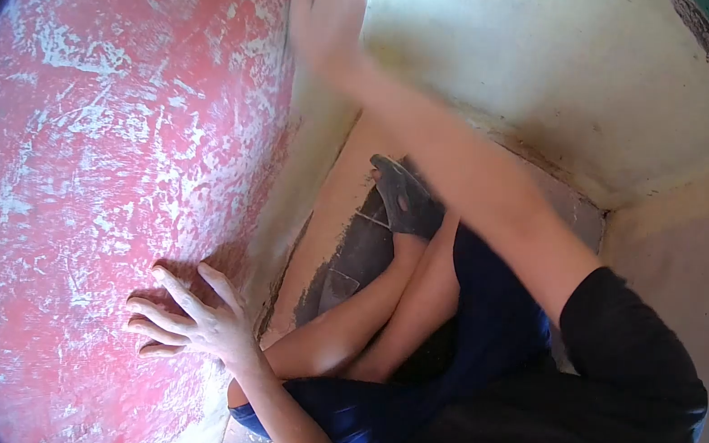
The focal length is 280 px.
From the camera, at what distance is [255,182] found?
13.41 inches

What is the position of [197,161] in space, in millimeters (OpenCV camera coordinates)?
(-147, -56, 226)

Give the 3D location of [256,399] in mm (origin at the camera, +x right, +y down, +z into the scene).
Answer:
(-136, 239, 304)

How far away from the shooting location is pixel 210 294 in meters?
0.328

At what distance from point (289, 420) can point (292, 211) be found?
34.7cm

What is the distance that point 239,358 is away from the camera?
0.993 ft

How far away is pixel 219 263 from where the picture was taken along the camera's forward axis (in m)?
0.327

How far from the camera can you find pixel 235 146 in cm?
27.1

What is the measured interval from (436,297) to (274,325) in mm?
357

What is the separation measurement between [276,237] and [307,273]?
0.146 meters

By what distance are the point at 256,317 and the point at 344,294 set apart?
7.46 inches

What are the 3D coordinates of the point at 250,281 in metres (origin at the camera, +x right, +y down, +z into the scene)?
(-0.173, 0.098, 0.433)

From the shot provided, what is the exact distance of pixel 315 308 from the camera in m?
0.573

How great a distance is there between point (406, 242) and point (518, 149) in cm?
34.8

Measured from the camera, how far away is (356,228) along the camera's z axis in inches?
23.32

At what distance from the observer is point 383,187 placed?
0.504 m

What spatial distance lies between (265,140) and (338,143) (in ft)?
0.868

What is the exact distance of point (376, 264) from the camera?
1.874 feet
